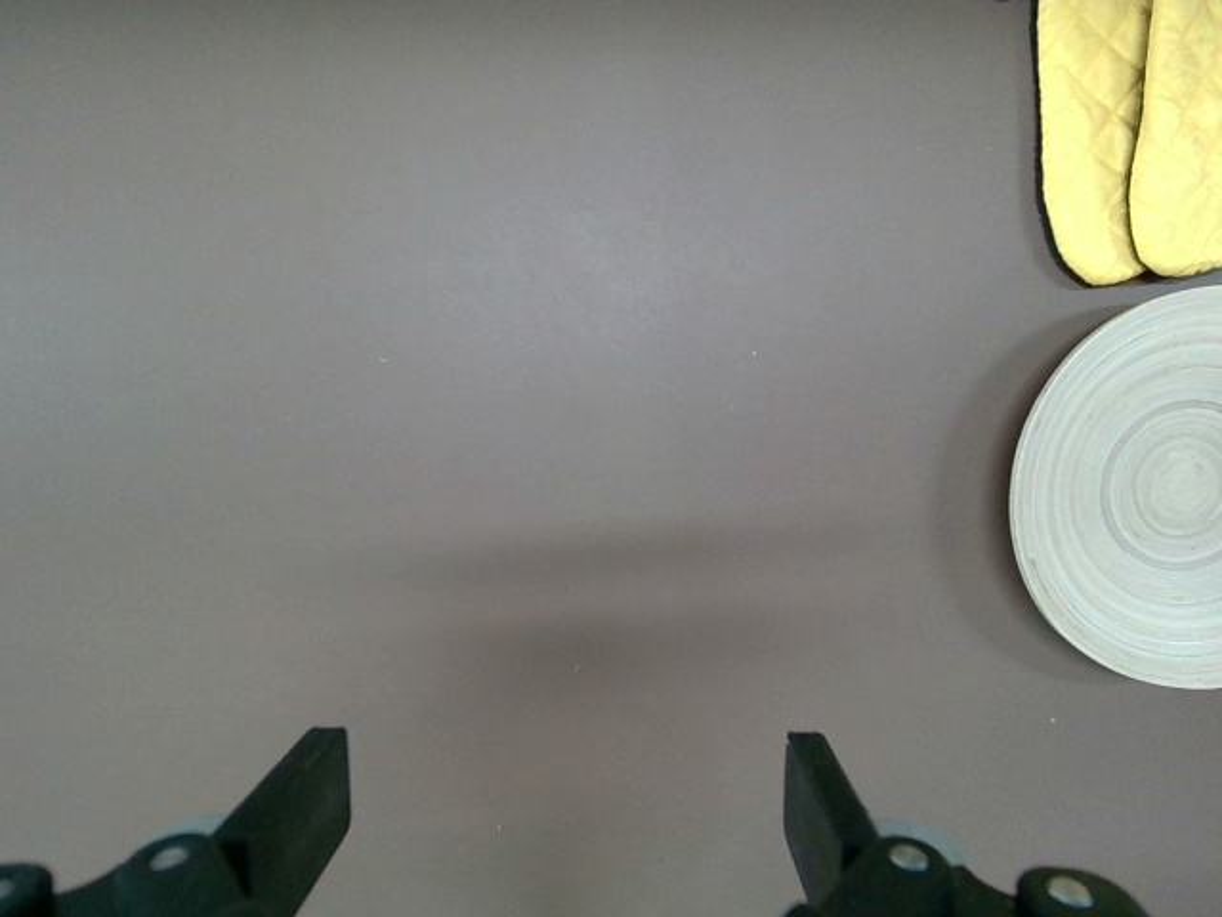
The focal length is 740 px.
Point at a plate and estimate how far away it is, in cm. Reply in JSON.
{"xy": [1117, 459], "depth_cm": 55.2}
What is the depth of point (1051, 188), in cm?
53.0
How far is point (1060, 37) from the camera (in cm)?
51.9
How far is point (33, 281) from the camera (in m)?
0.546
